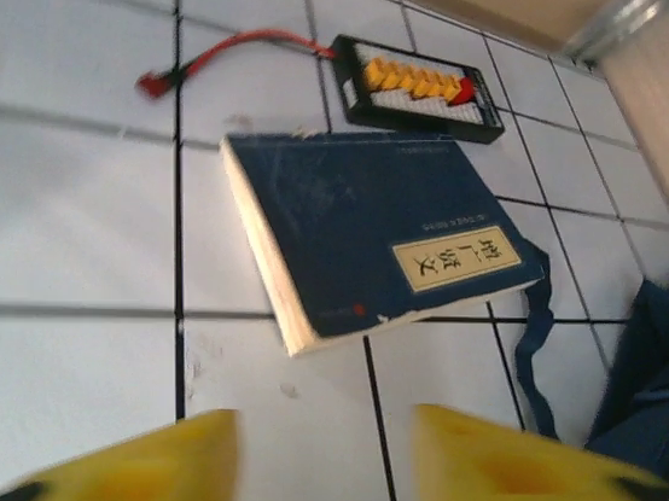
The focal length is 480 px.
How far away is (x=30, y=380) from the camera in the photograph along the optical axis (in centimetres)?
18.0

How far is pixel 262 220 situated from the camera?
24.1 centimetres

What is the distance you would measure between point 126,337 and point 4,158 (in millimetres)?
101

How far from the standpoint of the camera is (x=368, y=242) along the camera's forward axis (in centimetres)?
27.1

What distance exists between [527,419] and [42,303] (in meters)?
0.270

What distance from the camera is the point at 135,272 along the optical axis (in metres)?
0.218

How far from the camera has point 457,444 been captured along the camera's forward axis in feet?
0.238

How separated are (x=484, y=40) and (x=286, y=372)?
404mm

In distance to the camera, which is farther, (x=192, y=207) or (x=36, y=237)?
(x=192, y=207)

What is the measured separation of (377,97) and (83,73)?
183 millimetres

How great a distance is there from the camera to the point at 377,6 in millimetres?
416

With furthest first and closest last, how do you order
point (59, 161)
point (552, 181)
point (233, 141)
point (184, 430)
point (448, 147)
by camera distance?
point (552, 181) → point (448, 147) → point (233, 141) → point (59, 161) → point (184, 430)

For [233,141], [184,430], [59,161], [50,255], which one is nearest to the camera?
[184,430]

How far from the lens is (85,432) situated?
0.181 meters

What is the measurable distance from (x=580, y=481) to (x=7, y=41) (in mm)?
299

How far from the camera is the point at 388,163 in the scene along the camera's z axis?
0.314 metres

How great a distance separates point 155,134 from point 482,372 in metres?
0.234

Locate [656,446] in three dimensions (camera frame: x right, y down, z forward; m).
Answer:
(0.162, 0.098, 0.244)

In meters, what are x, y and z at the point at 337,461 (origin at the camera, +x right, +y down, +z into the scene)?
(0.001, 0.100, 0.224)

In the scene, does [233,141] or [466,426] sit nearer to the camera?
[466,426]

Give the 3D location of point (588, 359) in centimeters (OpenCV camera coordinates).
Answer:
(18.0, 7.7, 34.2)

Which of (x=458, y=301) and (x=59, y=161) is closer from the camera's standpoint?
(x=59, y=161)

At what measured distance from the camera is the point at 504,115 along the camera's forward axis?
0.434m
